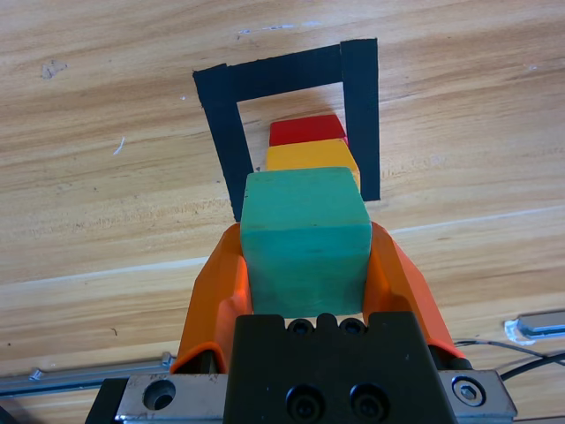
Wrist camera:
Does the rectangular block at pixel (305,218) measure less than 6 centimeters from side to side?
yes

How far away does the rectangular block at pixel (305,218) sit from the point where this was shot (cm)? No need to be exact. Just the number.
11

